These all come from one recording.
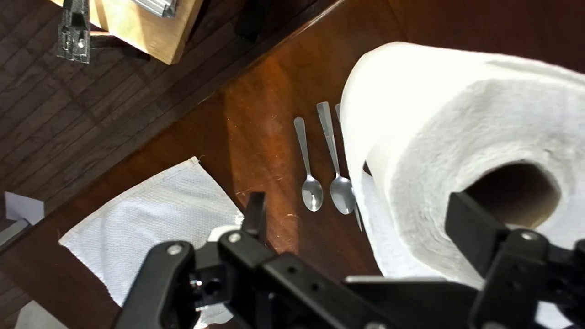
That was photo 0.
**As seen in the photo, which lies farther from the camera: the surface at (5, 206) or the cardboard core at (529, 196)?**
surface at (5, 206)

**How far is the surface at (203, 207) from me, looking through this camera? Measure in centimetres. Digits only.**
49.1

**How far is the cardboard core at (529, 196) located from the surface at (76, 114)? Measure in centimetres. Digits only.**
147.1

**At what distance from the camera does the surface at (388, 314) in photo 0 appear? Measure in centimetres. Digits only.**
8.0

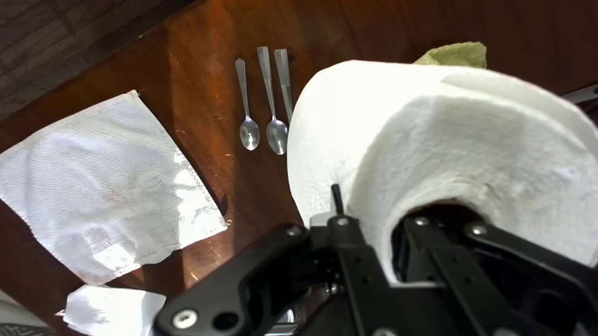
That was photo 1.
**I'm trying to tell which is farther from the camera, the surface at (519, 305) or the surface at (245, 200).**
surface at (245, 200)

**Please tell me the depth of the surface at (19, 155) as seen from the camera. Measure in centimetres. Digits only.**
50.8

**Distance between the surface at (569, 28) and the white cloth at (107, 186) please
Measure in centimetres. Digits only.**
74.5

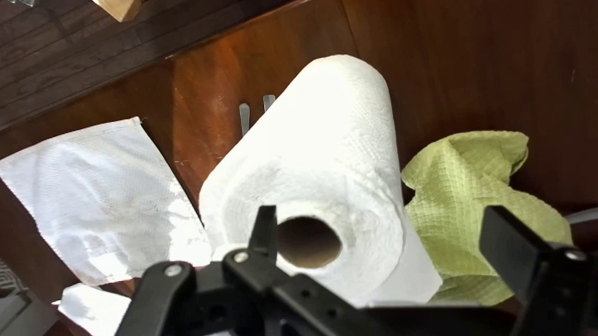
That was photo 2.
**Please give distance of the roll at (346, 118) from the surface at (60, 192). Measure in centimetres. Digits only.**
54.6

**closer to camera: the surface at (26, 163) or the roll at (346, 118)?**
roll at (346, 118)

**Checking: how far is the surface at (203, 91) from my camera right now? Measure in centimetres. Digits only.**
50.5

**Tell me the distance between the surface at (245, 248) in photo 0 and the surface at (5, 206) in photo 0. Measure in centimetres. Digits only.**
185.2

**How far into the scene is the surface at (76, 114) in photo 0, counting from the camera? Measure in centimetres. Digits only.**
127.2

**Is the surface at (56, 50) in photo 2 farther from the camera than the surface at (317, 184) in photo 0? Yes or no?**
yes

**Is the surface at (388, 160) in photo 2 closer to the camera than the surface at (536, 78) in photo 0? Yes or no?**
no

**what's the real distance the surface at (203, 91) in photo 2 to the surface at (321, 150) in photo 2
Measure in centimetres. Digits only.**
33.7

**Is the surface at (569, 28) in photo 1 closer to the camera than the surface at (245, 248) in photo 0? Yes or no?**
no

